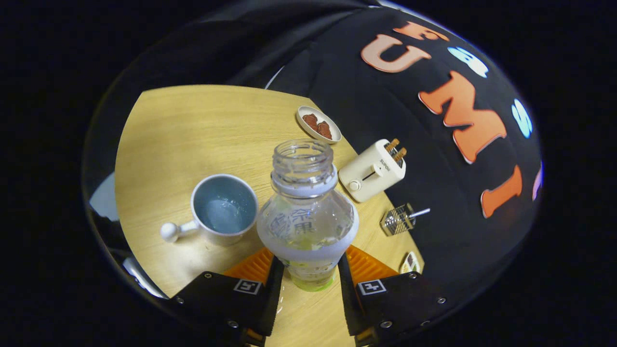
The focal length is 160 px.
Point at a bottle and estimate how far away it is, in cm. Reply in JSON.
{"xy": [307, 212], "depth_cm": 8.0}
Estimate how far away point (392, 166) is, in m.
0.33
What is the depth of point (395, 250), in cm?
39.3
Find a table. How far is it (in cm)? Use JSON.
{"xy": [193, 130], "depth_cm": 21.8}
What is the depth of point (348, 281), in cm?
7.9
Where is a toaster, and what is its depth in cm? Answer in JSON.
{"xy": [372, 170], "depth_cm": 34.5}
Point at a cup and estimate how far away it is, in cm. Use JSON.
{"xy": [222, 210], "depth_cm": 18.0}
